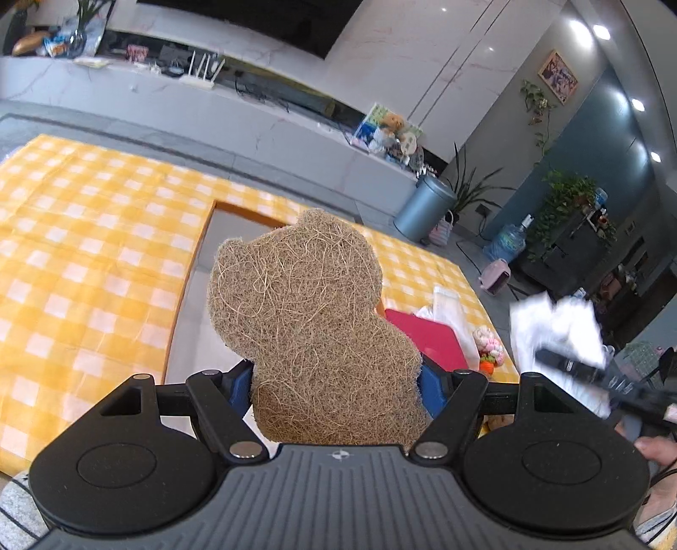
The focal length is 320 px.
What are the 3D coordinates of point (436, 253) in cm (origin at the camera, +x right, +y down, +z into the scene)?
(63.3, -19.0, 202.6)

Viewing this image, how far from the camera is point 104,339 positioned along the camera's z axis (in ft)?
0.85

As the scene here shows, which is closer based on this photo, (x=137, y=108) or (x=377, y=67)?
(x=137, y=108)

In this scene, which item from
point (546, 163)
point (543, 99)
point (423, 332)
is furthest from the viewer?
point (546, 163)

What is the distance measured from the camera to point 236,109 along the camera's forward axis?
1.41 metres

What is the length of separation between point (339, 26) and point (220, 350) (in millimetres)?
1728

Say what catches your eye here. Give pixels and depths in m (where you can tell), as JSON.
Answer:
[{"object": "open box", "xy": [203, 271]}, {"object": "yellow-checked table", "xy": [85, 262], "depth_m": 0.297}]

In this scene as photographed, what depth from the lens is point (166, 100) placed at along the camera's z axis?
1275 mm

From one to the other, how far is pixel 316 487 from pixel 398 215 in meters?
2.01

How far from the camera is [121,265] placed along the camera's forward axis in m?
0.33

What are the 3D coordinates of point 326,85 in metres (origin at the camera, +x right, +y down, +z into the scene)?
(-0.086, -1.158, 1.613)

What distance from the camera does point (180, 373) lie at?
282mm

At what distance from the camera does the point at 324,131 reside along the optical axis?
165.2 cm

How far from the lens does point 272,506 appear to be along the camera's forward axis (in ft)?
0.16

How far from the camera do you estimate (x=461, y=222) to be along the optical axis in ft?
8.33

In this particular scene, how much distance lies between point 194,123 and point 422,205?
4.572 ft

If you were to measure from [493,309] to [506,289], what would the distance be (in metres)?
0.59

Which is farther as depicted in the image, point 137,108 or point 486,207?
point 486,207
